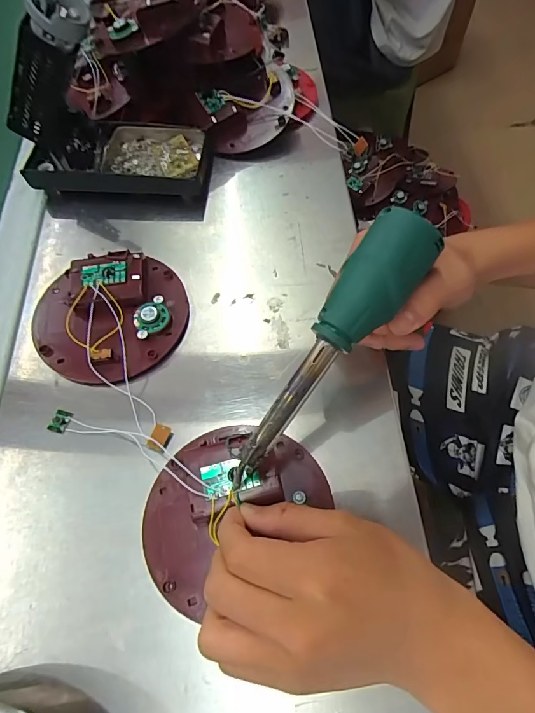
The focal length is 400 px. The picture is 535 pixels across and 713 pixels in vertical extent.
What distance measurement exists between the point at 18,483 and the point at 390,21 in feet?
3.28

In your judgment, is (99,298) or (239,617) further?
(99,298)

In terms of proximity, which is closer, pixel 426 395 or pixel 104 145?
pixel 104 145

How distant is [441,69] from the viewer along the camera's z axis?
170.5 centimetres

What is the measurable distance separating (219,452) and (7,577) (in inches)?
5.97

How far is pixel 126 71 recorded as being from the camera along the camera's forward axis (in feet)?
1.40

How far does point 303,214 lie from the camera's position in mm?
393

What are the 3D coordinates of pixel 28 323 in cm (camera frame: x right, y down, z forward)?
(-19.7, -2.7, 34.8)

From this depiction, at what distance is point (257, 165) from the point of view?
0.42 metres

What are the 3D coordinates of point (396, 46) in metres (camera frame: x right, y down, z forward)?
(0.269, -0.640, 0.829)

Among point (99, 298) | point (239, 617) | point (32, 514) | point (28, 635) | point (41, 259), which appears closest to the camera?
point (239, 617)

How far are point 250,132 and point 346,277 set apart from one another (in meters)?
0.28

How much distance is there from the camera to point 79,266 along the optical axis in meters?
0.34

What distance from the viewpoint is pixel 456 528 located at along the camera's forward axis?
1.682ft

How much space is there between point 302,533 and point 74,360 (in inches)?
8.65

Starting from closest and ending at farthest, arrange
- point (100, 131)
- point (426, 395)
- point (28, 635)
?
point (28, 635), point (100, 131), point (426, 395)

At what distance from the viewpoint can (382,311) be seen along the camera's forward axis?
232mm

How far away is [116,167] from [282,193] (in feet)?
0.53

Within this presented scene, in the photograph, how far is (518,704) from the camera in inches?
6.74

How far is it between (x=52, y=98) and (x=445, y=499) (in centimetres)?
62.8

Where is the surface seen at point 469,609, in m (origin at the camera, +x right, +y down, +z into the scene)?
(0.108, 0.135, 0.201)

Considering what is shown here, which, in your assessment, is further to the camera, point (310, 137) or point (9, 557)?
point (310, 137)

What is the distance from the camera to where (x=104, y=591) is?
9.88 inches
